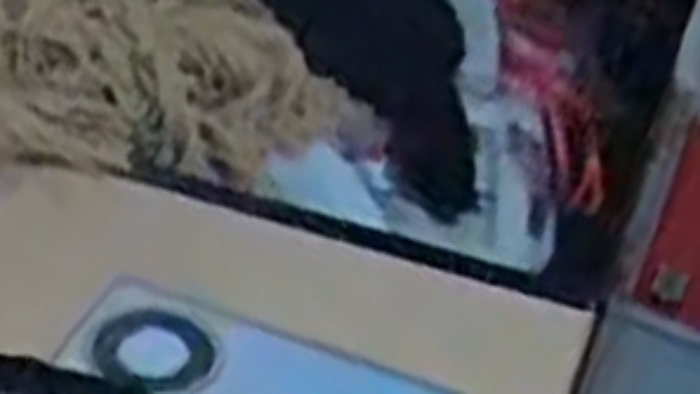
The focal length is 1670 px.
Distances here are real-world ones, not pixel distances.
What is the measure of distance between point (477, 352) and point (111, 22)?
23.4 centimetres

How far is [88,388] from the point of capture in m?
0.644

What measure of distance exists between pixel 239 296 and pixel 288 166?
0.316 feet

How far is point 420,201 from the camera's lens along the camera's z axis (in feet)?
3.436

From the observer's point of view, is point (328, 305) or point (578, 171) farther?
point (578, 171)

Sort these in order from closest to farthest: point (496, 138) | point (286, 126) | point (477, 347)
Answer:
point (477, 347), point (286, 126), point (496, 138)

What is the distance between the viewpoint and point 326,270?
76.7 cm

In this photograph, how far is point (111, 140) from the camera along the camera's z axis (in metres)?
0.790

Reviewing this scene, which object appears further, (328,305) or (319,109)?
(319,109)

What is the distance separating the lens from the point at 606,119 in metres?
1.194

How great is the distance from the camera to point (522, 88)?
115.5cm

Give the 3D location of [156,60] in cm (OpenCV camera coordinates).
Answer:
(-9.4, -6.6, 80.7)

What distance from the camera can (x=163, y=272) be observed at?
0.777 metres

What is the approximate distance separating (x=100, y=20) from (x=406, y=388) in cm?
24.6

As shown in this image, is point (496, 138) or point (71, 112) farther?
point (496, 138)

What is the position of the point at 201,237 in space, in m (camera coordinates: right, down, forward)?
(-0.069, 0.019, 0.771)

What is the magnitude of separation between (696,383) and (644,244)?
0.139 metres

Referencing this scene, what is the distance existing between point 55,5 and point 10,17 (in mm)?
22

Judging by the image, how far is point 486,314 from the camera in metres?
0.754

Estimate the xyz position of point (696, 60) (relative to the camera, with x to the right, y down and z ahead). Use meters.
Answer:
(0.246, -0.098, 1.210)

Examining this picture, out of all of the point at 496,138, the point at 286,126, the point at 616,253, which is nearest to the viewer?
the point at 286,126

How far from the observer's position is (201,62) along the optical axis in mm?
821

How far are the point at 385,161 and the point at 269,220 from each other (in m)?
0.276
